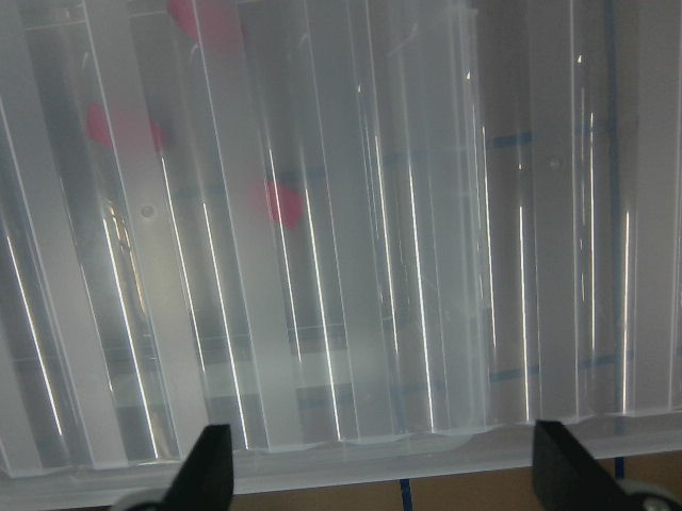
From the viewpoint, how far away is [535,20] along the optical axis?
0.29 metres

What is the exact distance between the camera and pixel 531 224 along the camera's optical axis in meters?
0.32

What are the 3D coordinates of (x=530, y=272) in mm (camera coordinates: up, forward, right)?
(-13, 324, 120)

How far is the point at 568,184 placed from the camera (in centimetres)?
31.1

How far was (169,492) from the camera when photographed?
0.361 ft

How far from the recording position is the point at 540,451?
5.51 inches

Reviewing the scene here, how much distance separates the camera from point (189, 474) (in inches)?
4.57

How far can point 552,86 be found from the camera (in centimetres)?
29.8

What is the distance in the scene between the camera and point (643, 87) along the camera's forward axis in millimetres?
297

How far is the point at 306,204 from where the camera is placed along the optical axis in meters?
0.32
